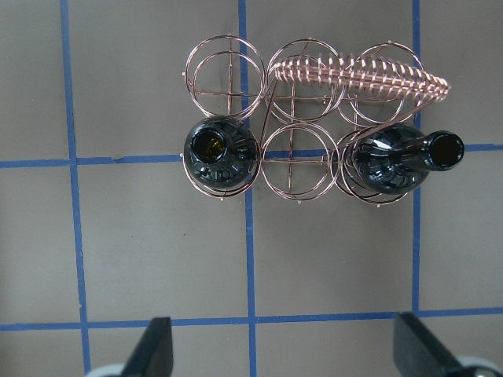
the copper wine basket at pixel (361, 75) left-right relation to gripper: Right.
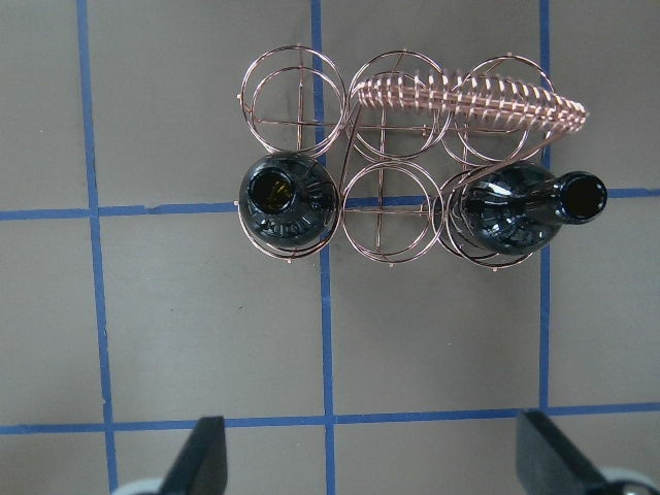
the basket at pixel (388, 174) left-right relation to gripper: Right.
